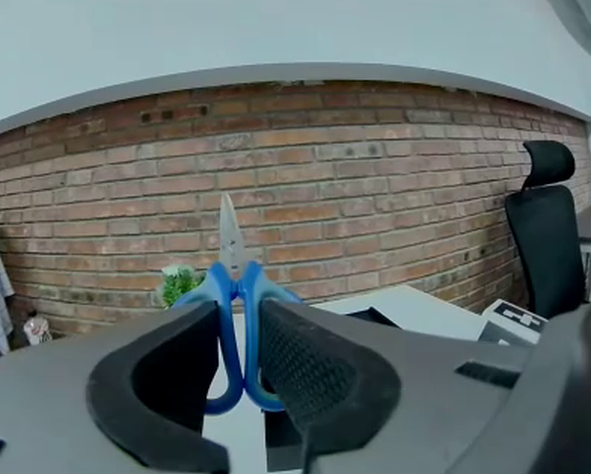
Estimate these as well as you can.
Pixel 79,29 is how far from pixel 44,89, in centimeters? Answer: 25
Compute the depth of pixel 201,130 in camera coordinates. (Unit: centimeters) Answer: 62
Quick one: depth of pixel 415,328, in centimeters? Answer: 54
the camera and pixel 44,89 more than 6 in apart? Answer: yep
